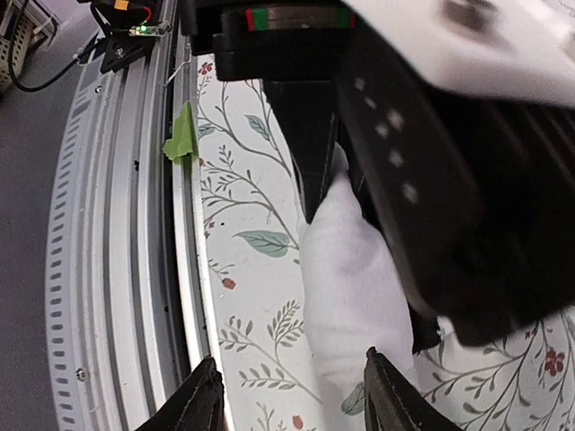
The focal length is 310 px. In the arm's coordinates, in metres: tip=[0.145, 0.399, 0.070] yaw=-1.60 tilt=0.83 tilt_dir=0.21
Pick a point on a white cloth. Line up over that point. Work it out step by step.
White cloth: at (356, 310)
Spot straight below the gripper: (304, 363)
Gap right in the image ≈ 0.020 m
Gap up in the image ≈ 0.020 m
Image right, in the arm's axes = (cos(yaw), sin(yaw)) = (cos(-1.60), sin(-1.60)) = (-0.029, -1.000)
Image up, in the arm's axes = (-sin(yaw), cos(yaw)) = (1.000, -0.029)
Move = gap right * image right + gap up * image up = 0.020 * (-0.029, -1.000) + 0.020 * (1.000, -0.029) = (0.019, -0.021) m
New position = tip + move = (0.145, 0.399) + (0.019, -0.021) = (0.164, 0.378) m
Length of the move = sqrt(0.019^2 + (-0.021)^2) = 0.028 m
Lined up before the move (within 0.02 m)? 0.028 >= 0.02, so no
